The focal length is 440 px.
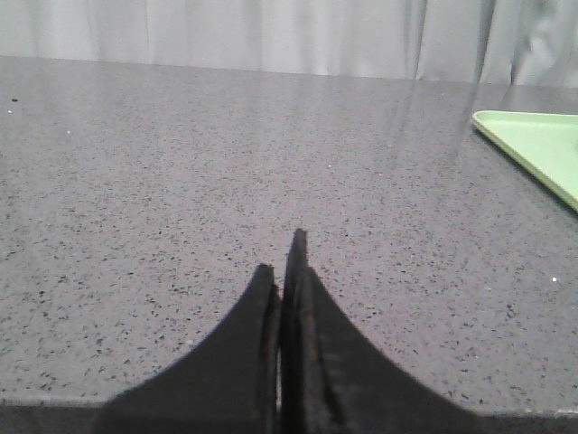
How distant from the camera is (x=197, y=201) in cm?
32.2

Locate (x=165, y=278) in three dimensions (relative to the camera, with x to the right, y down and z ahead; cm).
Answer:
(-6.7, 4.5, 24.1)

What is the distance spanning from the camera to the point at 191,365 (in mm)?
70

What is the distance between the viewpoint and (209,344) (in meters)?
0.078

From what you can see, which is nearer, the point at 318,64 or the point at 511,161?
the point at 511,161

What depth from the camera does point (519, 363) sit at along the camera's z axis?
0.201 meters

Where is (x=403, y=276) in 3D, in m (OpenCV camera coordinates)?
(0.065, 0.045, 0.254)

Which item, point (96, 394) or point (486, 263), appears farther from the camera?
point (486, 263)

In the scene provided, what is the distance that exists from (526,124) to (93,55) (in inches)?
25.97

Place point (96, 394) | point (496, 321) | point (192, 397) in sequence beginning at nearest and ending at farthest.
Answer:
1. point (192, 397)
2. point (96, 394)
3. point (496, 321)

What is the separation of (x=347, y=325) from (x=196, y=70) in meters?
0.698

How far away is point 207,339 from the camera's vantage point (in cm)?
8.0

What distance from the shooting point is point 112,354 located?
19.4cm

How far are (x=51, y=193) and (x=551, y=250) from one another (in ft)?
1.124

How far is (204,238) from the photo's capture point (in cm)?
27.9

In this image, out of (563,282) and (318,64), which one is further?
(318,64)

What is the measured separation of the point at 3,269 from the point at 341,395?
24.1 cm

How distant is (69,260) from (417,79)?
25.59 inches

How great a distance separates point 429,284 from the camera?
0.250 metres

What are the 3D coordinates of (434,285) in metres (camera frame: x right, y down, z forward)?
(0.081, 0.049, 0.249)

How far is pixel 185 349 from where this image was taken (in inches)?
7.78

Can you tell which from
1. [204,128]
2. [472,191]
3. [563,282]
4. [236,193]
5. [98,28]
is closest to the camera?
[563,282]
